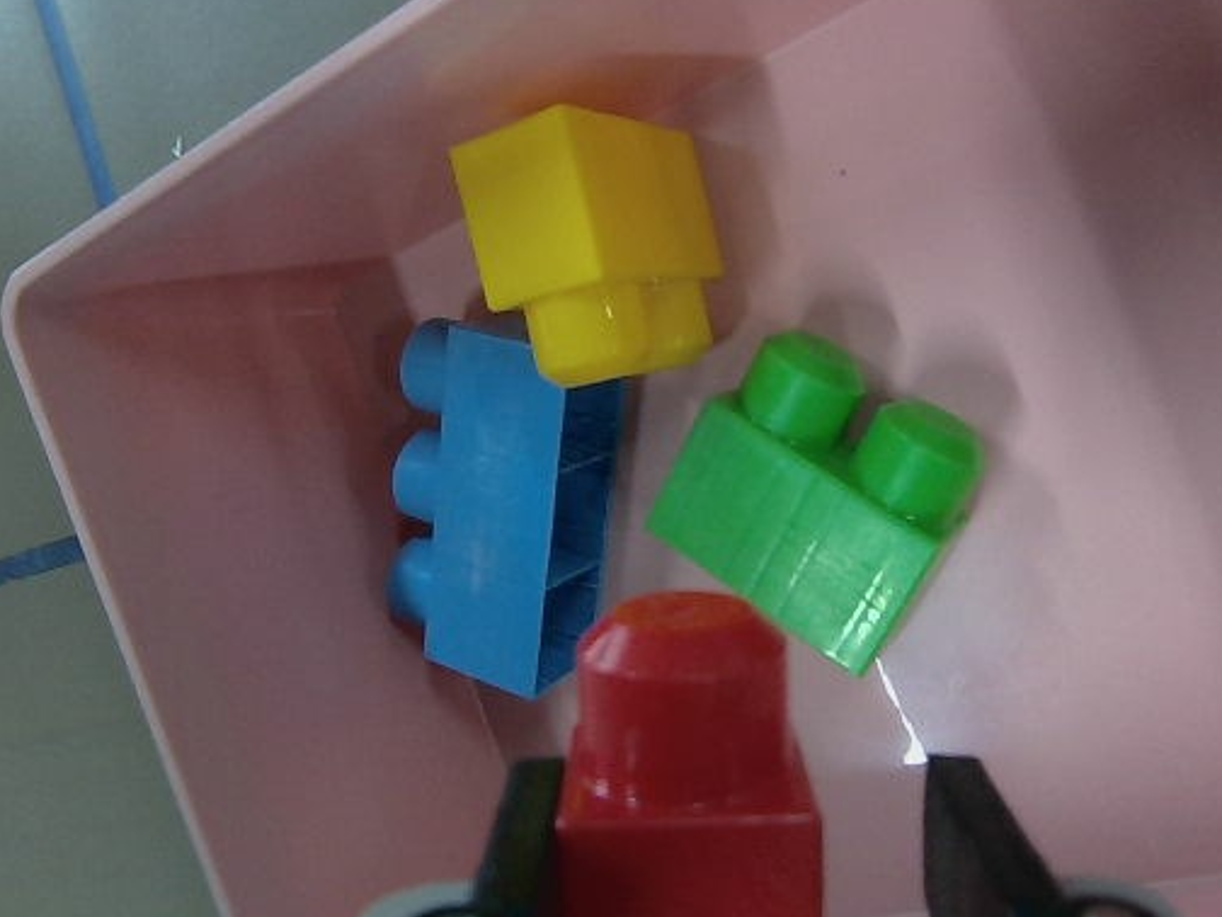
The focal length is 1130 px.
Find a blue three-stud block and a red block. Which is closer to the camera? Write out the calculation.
Blue three-stud block: pixel (512, 479), depth ≈ 29.3 cm
Red block: pixel (689, 823), depth ≈ 13.1 cm
Compare the depths: 13.1 < 29.3
Closer to the camera: red block
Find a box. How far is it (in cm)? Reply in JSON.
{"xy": [1055, 110], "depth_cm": 25.5}
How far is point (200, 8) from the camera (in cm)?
36.3
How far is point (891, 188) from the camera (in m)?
0.274
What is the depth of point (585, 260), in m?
0.242
